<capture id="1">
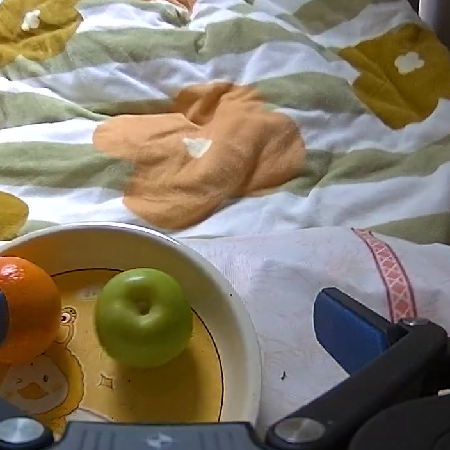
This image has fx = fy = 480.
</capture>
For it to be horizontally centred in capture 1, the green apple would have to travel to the right.
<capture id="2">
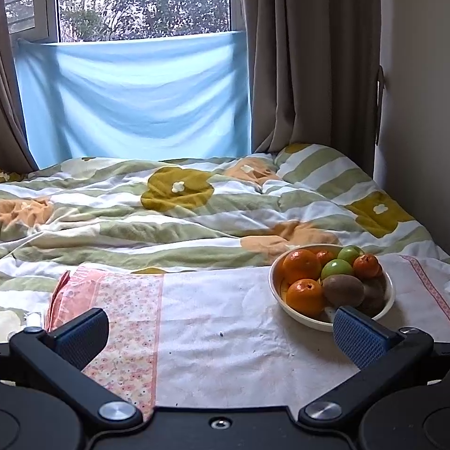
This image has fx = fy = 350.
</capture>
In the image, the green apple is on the right.
